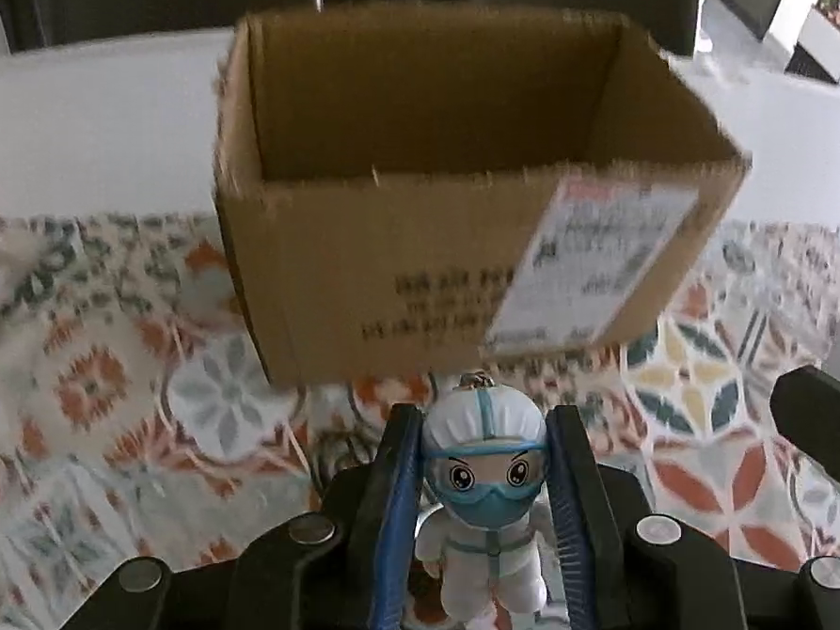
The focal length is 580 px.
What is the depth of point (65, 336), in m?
0.30
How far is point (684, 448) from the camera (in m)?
0.32
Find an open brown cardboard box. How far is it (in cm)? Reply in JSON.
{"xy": [462, 194], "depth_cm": 21.8}
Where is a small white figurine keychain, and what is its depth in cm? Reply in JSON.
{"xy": [485, 509], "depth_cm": 10.2}
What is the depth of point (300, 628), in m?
0.06
